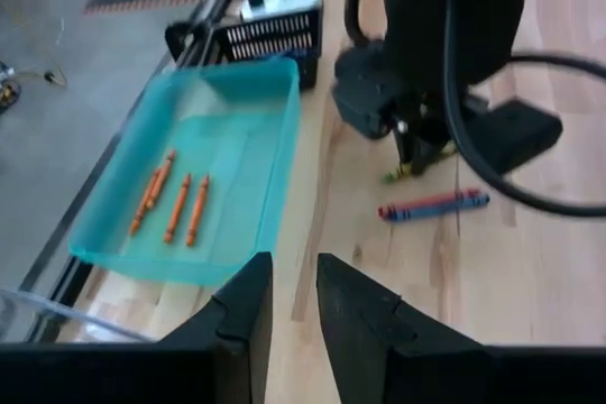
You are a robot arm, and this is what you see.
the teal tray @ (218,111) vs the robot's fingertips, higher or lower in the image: higher
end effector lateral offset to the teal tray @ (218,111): left 0.07 m
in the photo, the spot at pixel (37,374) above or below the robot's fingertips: below
